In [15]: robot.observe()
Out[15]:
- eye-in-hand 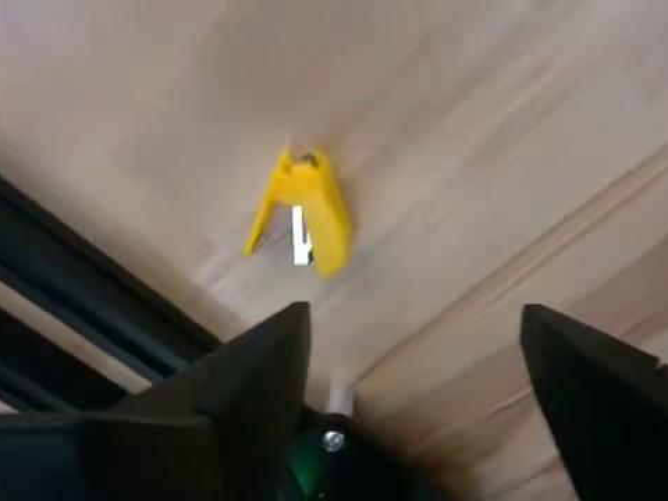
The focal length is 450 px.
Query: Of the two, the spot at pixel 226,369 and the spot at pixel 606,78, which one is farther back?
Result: The spot at pixel 606,78
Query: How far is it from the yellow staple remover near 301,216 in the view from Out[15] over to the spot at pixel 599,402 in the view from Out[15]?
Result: Around 111 millimetres
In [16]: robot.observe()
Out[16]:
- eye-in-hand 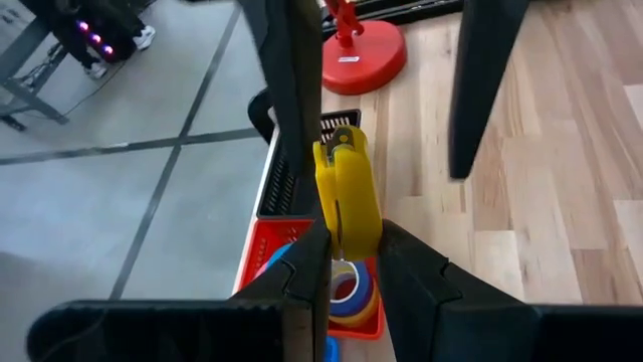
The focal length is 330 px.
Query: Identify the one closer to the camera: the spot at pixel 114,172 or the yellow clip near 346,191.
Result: The yellow clip near 346,191
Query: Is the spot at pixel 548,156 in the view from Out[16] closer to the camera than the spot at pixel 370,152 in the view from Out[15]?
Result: No
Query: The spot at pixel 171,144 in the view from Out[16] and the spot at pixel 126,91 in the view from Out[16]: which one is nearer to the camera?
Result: The spot at pixel 171,144 in the view from Out[16]
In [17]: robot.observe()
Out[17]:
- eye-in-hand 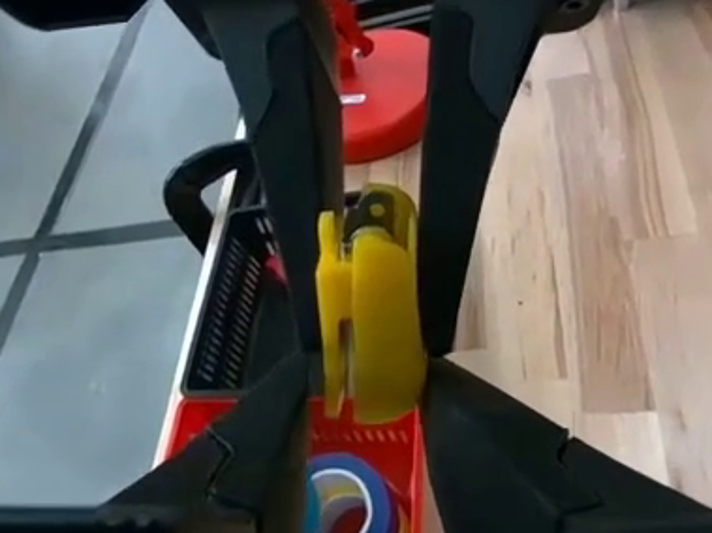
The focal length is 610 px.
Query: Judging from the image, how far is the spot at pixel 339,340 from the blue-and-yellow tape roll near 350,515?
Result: Around 259 millimetres
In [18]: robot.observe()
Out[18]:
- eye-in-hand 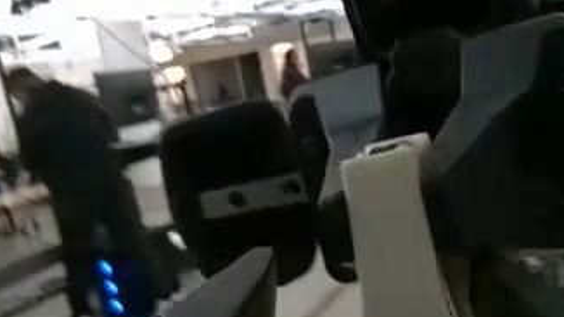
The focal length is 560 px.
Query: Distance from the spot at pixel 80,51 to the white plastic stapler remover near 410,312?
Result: Around 5059 millimetres
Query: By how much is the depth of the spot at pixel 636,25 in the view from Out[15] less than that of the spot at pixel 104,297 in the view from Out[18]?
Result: 3308 millimetres
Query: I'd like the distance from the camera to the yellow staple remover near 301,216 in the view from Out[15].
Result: Around 160 millimetres
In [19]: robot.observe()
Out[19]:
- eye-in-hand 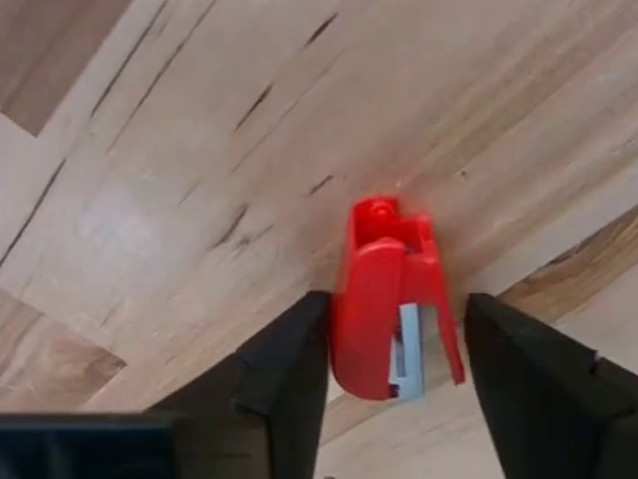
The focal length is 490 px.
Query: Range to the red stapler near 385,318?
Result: Around 87 millimetres
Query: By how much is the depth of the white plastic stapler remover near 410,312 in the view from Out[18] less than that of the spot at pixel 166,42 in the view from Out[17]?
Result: 2612 millimetres
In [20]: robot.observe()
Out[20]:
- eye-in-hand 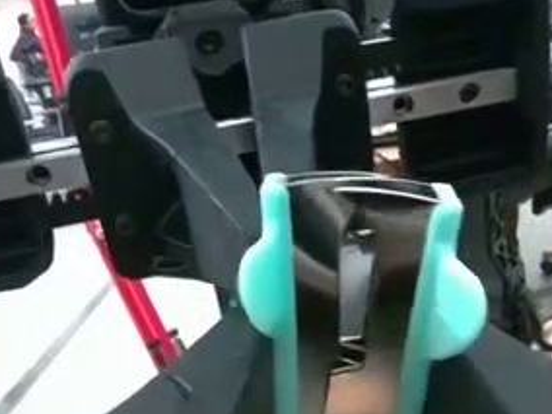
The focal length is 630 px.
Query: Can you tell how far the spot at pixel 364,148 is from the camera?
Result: Around 163 millimetres
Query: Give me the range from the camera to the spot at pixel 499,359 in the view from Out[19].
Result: Around 81 millimetres
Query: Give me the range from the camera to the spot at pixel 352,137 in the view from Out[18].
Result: Around 139 millimetres
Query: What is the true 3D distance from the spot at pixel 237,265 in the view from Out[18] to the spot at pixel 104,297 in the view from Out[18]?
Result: Around 3595 millimetres
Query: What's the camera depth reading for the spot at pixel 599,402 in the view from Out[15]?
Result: Around 71 millimetres
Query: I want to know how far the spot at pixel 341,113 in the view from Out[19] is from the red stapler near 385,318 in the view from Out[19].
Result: Around 37 millimetres
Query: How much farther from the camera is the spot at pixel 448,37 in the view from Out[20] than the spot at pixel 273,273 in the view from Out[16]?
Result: 110 millimetres
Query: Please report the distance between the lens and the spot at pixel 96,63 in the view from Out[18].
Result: Around 4819 millimetres
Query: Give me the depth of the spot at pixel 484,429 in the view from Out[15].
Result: Around 199 millimetres
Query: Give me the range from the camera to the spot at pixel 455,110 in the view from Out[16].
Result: Around 80 millimetres
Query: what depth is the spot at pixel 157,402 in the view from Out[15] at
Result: Around 64 millimetres
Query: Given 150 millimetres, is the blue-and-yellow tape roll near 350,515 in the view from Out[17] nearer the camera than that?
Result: No
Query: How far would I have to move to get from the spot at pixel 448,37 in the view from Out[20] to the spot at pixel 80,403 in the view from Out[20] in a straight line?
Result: Around 2468 millimetres
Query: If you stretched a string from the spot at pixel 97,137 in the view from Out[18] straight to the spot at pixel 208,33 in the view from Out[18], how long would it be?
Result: Around 2050 millimetres
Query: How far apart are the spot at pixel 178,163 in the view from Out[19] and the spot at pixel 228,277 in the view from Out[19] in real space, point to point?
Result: Around 24 millimetres
